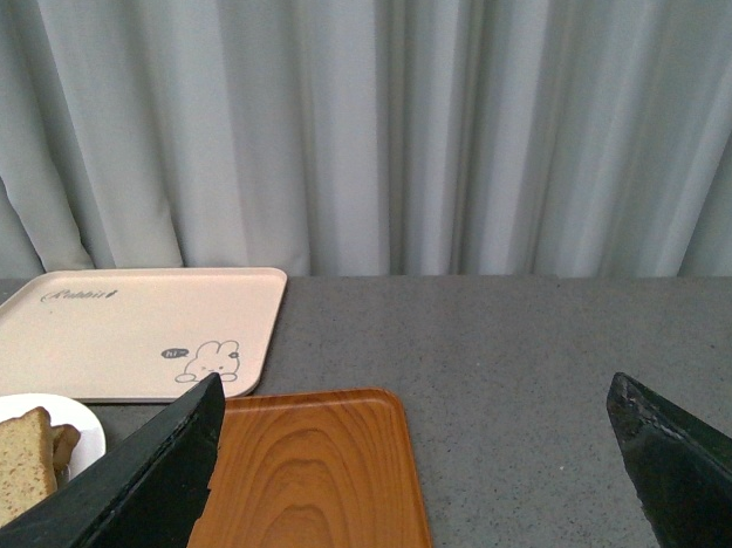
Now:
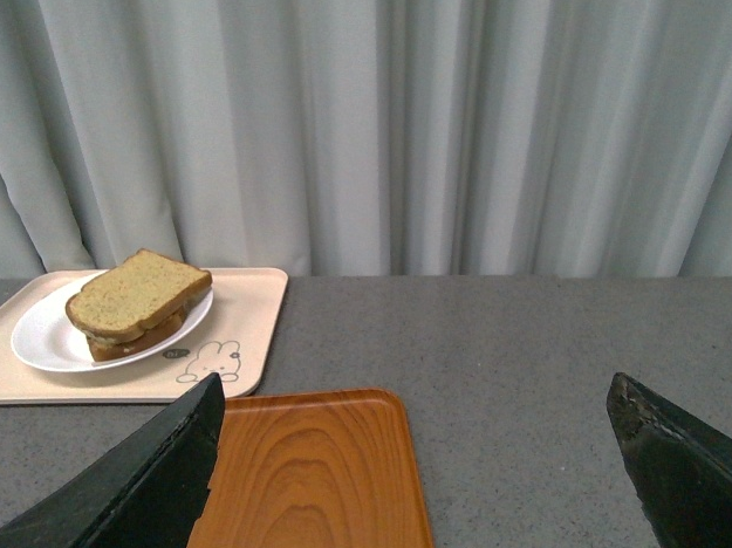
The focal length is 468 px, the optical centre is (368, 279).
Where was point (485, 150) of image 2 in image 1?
[484, 150]
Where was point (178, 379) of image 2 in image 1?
[177, 379]
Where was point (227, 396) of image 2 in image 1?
[227, 396]
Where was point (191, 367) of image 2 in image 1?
[190, 366]
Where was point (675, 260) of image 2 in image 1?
[674, 260]
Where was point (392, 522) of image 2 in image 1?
[391, 522]
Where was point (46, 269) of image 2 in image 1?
[45, 269]
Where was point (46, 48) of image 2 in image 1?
[45, 48]
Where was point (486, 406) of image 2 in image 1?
[485, 406]
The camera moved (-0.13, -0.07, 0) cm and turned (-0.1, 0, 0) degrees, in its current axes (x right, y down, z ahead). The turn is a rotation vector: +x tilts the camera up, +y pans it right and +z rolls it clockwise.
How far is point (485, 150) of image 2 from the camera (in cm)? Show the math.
In image 1: (484, 150)
Lens distortion: small
Without the rotation = (484, 150) rotated by (0.1, 0, 0) degrees = (484, 149)
Disparity in x = 484 - 485 = -1 px, too small to triangulate
Depth by eye: about 65.1 cm
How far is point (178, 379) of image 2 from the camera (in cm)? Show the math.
In image 1: (177, 379)
Lens distortion: small
Without the rotation = (177, 379) rotated by (0.1, 0, 0) degrees = (177, 378)
Disparity in x = 177 - 178 = -1 px, too small to triangulate
Depth by eye: about 51.4 cm
